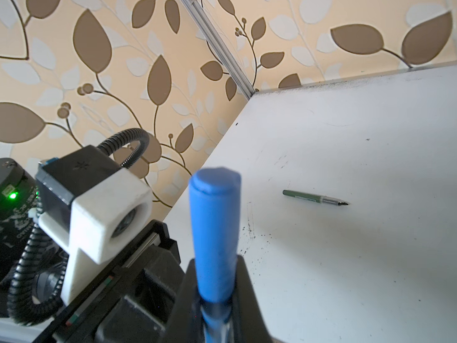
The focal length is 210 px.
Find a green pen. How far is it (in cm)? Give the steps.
Pixel: (315, 197)
Endpoints: (282, 192), (348, 204)
Apparent span = sqrt((348 - 282)^2 + (204 - 192)^2) = 67 px
True span ≈ 11.9 cm
Distance from the camera = focal length * true span / apparent span = 210 * 11.9 / 67 = 37.3 cm
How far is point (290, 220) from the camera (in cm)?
40.1
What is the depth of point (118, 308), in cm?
12.1
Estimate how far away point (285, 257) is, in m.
0.36
